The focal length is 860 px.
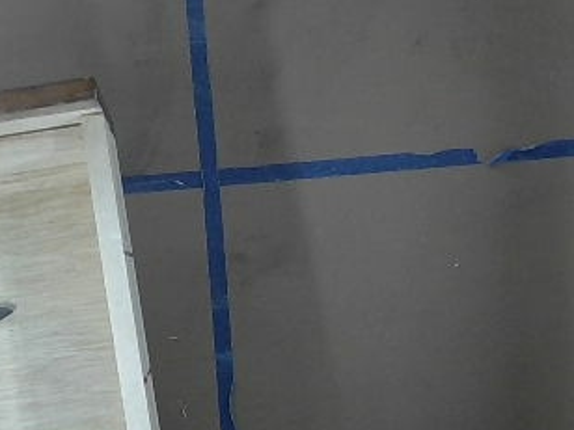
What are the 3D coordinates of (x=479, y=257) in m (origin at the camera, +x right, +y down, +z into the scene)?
(0.111, 0.025, 0.513)

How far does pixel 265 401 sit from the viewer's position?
50.3 cm

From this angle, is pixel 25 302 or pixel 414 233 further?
pixel 414 233

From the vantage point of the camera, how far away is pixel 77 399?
37.4 centimetres

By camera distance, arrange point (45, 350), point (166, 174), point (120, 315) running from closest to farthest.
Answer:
point (120, 315), point (45, 350), point (166, 174)

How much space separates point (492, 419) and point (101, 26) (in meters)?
0.32

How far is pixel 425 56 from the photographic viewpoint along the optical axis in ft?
1.65

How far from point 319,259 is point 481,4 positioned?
0.564 feet

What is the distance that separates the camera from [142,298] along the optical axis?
0.49 m

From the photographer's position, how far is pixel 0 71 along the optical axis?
0.48 m

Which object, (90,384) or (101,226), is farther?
(90,384)

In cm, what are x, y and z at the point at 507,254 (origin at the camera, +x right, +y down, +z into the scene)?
(12.7, 2.3, 51.4)

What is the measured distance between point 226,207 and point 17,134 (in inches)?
6.96

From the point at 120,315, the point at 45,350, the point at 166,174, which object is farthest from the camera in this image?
the point at 166,174

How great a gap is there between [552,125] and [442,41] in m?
0.08

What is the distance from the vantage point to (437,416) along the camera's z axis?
51.4 centimetres

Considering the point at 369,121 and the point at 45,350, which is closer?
the point at 45,350

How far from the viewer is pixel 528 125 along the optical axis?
512 millimetres

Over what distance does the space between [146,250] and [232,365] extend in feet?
0.28

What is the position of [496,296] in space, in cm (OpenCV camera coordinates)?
(12.1, 4.8, 51.5)

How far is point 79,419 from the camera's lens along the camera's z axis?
373 millimetres

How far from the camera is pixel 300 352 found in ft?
1.65

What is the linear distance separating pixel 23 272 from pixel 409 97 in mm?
244
